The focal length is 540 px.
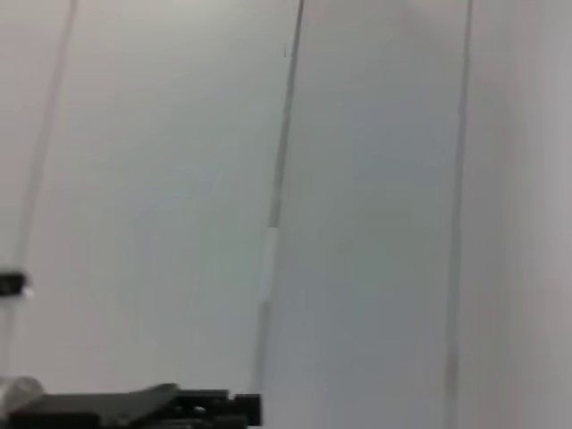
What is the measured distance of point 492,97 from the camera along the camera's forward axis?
26.85 inches

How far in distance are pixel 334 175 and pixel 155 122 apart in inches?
9.29

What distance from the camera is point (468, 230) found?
66.0 centimetres

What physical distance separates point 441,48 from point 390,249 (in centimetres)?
26.7

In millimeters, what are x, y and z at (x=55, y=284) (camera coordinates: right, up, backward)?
(-289, -84, -667)

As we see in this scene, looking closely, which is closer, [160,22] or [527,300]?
[527,300]

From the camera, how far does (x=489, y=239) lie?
64.6 centimetres

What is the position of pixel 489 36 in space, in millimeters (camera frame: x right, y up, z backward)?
(251, 229, -695)

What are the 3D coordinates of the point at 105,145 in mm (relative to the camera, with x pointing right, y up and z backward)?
(-235, 89, -683)

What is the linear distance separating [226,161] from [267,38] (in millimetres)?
169

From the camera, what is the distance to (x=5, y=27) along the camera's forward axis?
0.687m

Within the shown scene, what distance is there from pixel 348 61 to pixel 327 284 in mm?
287

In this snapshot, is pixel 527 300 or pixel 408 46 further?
pixel 408 46

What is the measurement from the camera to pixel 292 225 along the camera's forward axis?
679 millimetres

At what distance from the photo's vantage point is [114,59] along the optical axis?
2.272ft

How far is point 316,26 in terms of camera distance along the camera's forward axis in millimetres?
705

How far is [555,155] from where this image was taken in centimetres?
60.7

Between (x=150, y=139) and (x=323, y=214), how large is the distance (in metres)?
0.238

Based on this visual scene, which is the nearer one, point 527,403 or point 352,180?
point 527,403

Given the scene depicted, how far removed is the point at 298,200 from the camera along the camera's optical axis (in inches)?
26.84

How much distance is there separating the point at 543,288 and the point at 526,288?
0.018 m
